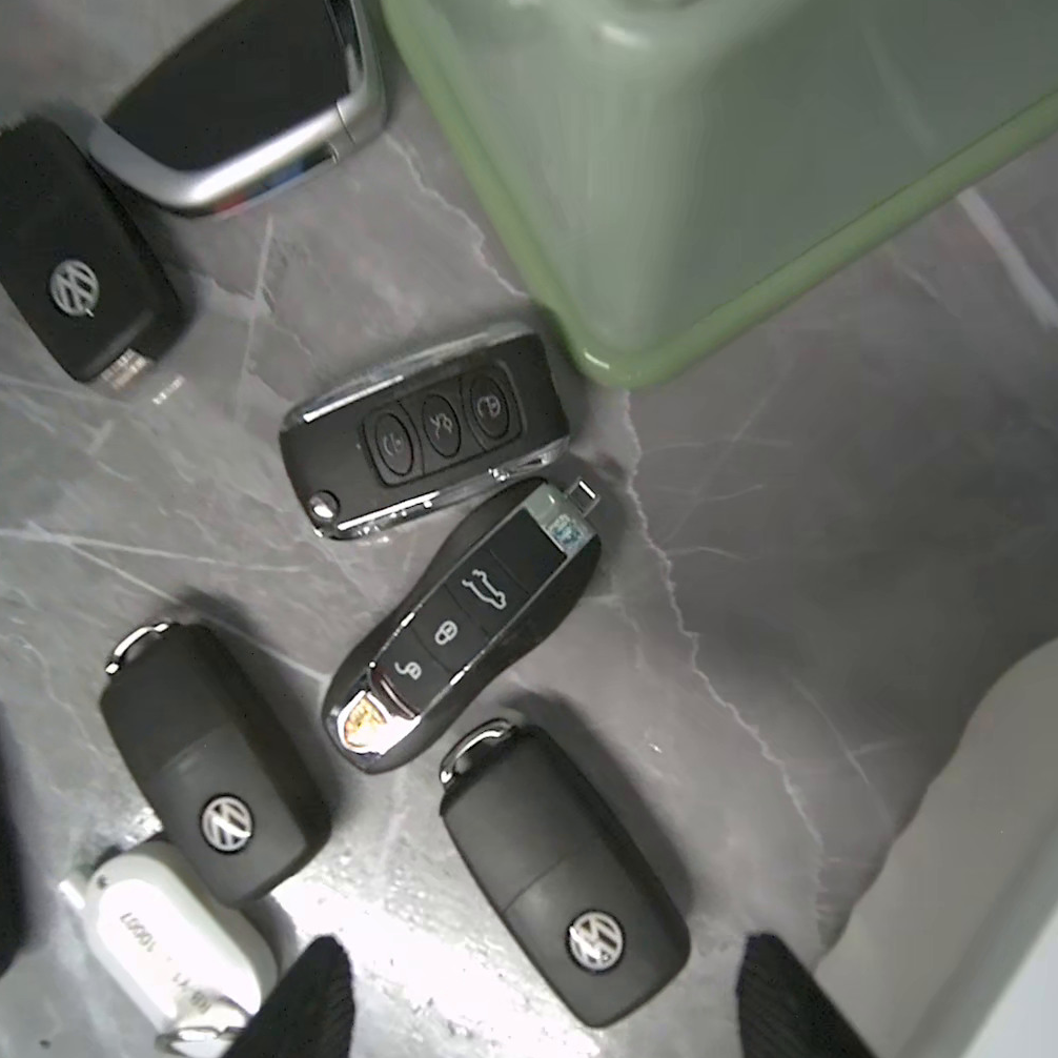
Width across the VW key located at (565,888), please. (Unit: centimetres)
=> 3.5 centimeters
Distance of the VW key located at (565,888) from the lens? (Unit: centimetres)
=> 16.2 centimeters
